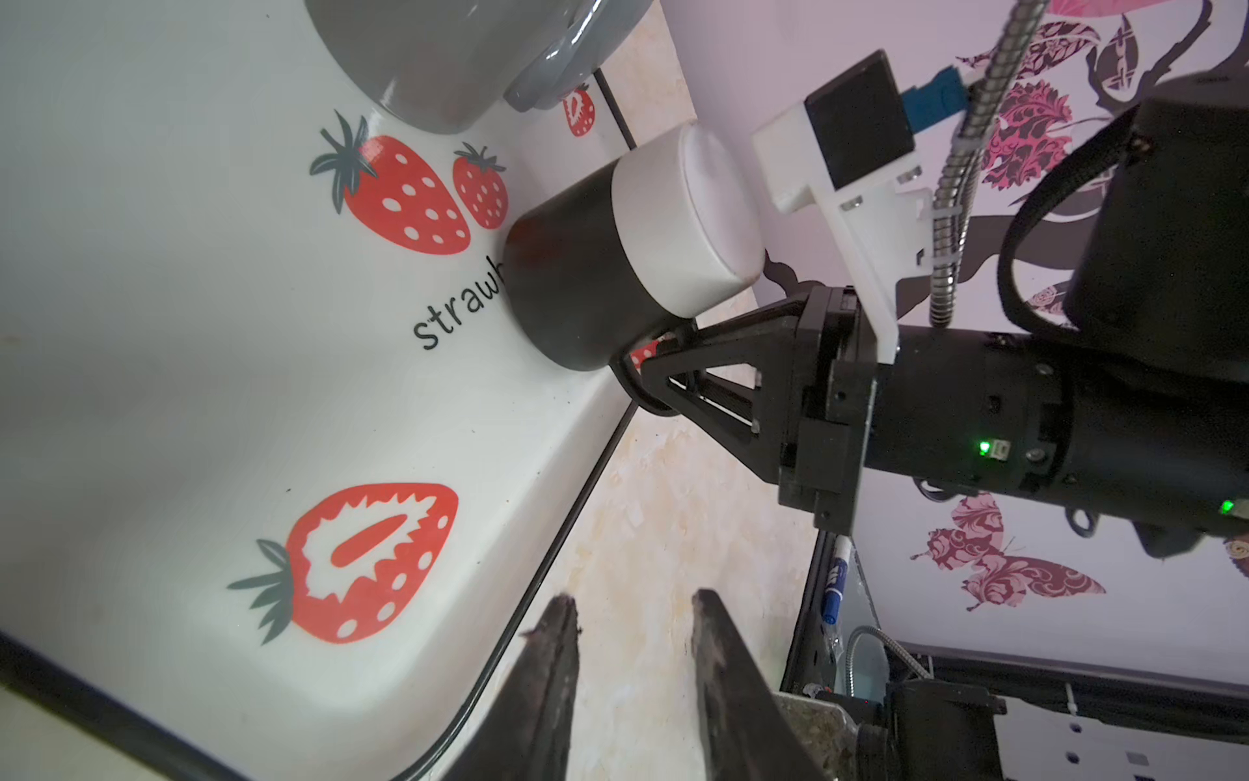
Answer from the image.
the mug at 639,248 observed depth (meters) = 0.177
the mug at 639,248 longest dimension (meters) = 0.122
